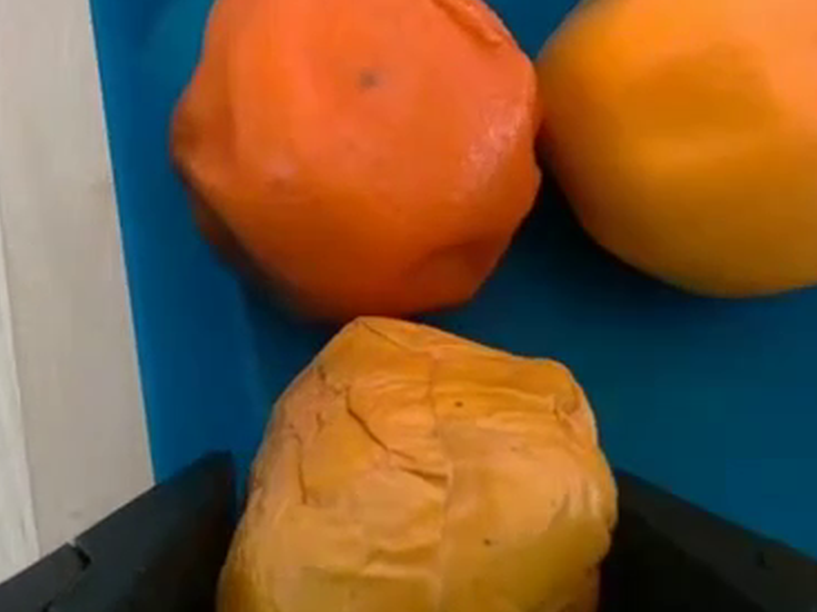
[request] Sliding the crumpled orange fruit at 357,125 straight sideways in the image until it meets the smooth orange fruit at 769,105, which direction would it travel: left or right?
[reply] right
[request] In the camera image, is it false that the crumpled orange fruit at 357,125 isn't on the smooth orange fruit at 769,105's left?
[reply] yes
